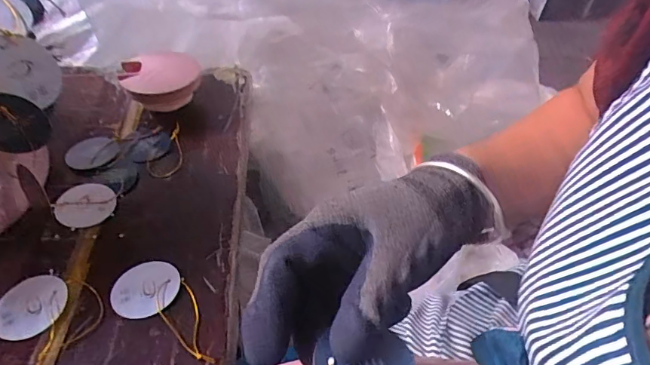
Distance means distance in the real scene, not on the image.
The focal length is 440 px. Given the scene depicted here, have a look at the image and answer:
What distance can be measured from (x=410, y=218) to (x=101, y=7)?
0.418 metres

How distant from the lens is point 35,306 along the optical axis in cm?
34.3

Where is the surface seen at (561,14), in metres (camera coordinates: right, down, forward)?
(0.992, -0.704, 1.866)

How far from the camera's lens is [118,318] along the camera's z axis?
0.345m

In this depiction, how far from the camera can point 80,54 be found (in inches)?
24.41

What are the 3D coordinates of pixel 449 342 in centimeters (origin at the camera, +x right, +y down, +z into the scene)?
(11.4, 14.6, 40.6)

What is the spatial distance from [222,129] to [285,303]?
0.307 m

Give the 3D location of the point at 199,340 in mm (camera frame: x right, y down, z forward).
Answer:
(-95, 120, 337)

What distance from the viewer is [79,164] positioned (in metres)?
0.447

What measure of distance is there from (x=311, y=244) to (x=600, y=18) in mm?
2109

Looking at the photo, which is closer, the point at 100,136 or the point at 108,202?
the point at 108,202

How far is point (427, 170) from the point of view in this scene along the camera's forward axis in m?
0.280

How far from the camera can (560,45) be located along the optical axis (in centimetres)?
185.3

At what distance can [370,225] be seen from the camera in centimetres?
25.3

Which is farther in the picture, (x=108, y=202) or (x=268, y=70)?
(x=268, y=70)

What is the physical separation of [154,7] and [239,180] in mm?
185

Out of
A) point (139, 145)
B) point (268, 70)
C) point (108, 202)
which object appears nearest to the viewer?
point (108, 202)

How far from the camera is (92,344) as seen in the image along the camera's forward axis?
0.330m

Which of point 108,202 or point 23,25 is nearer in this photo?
point 23,25

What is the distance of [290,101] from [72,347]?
42.3cm

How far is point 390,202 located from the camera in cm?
26.0

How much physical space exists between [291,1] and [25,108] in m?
0.226

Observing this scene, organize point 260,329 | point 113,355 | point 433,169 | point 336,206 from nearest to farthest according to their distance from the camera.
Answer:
point 260,329 → point 336,206 → point 433,169 → point 113,355
